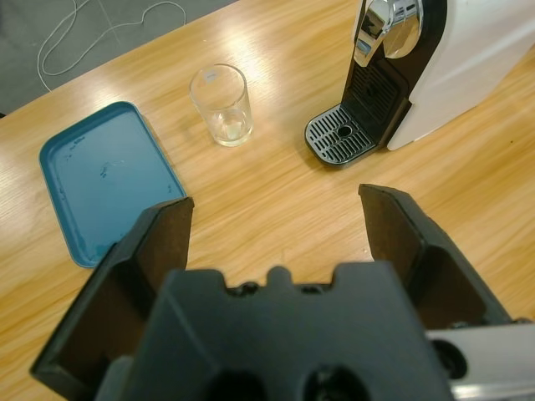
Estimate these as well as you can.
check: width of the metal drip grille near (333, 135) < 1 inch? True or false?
false
